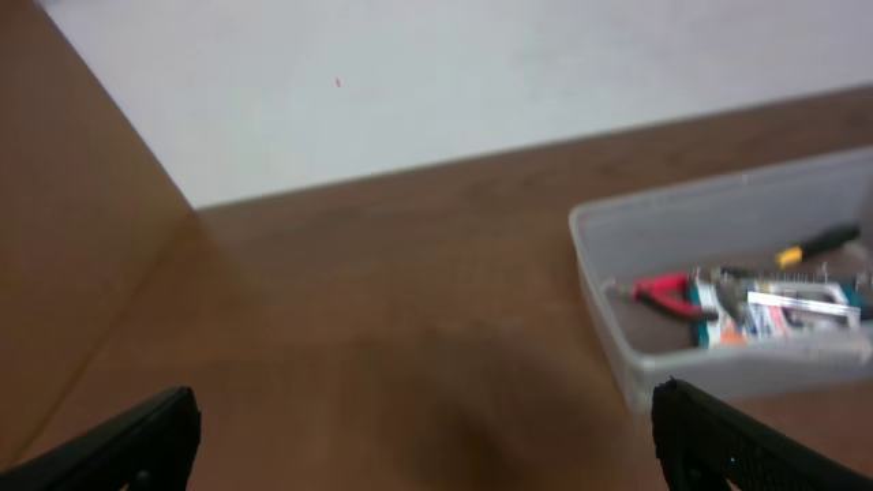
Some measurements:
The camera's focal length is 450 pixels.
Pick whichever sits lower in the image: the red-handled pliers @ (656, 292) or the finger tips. The finger tips.
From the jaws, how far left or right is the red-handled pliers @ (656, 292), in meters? Right: 0.222 meters.
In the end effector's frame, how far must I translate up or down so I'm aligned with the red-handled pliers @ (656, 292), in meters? Down: 0.170 meters.
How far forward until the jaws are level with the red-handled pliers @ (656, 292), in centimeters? 31.6 centimeters.
